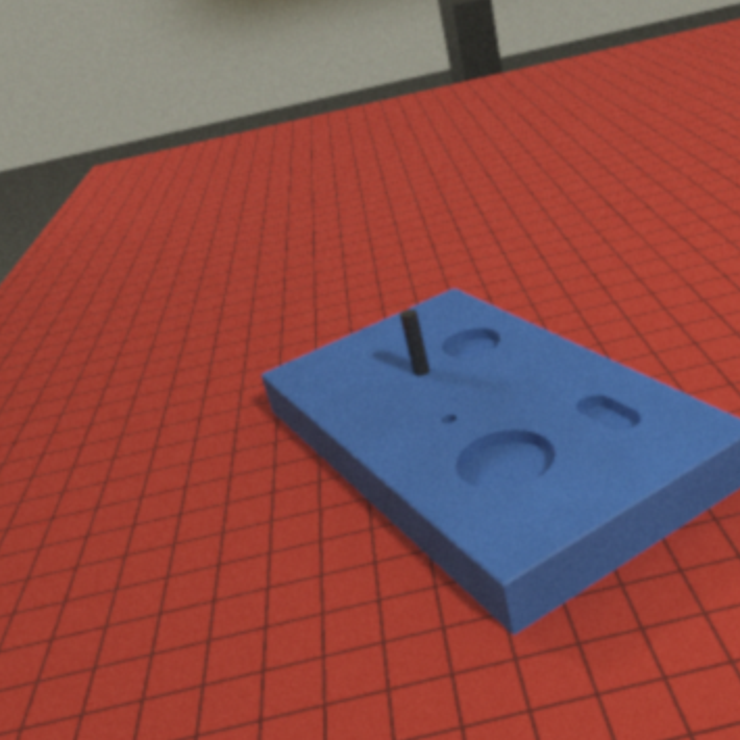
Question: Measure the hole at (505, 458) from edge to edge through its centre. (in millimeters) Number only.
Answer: 25

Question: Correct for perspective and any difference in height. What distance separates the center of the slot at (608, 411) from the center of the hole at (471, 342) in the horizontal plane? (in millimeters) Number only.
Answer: 62

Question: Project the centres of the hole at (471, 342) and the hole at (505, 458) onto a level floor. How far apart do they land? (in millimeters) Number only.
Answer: 66

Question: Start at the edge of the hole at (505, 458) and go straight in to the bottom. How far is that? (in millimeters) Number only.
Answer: 4

